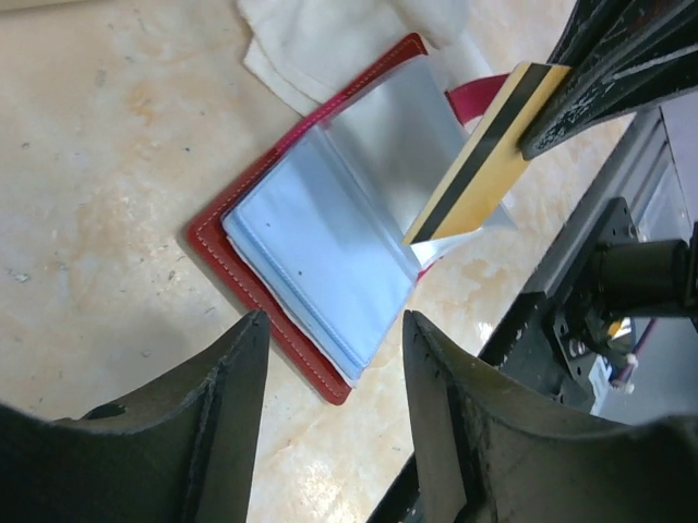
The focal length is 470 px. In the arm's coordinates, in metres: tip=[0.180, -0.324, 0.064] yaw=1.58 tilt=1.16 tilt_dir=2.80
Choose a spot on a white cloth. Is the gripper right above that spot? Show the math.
White cloth: pixel (322, 38)
Going straight down, the gripper lands at: (251, 325)
Error right in the picture ≈ 0.025 m
Error up in the picture ≈ 0.132 m
Picture right, in the arm's axes = (cos(yaw), sin(yaw)) = (cos(1.58), sin(1.58)) = (-0.009, 1.000)
Picture up, in the arm's axes = (-sin(yaw), cos(yaw)) = (-1.000, -0.009)
Move = error right × picture right + error up × picture up = 0.025 × (-0.009, 1.000) + 0.132 × (-1.000, -0.009) = (-0.132, 0.024) m
New position = tip + move = (0.180, -0.324) + (-0.132, 0.024) = (0.048, -0.300) m
Length of the move = √((-0.132)² + 0.024²) = 0.134 m
Lined up (within 0.02 m)? 0.134 ≥ 0.02, so no
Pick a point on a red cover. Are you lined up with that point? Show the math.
Red cover: pixel (470, 98)
Going straight down, the gripper lands at: (251, 325)
Error right in the picture ≈ 0.114 m
Error up in the picture ≈ 0.125 m
Picture right, in the arm's axes = (cos(yaw), sin(yaw)) = (cos(1.58), sin(1.58)) = (-0.009, 1.000)
Picture up, in the arm's axes = (-sin(yaw), cos(yaw)) = (-1.000, -0.009)
Move = error right × picture right + error up × picture up = 0.114 × (-0.009, 1.000) + 0.125 × (-1.000, -0.009) = (-0.126, 0.113) m
New position = tip + move = (0.180, -0.324) + (-0.126, 0.113) = (0.054, -0.211) m
Length of the move = √((-0.126)² + 0.113²) = 0.169 m
Lined up (within 0.02 m)? 0.169 ≥ 0.02, so no
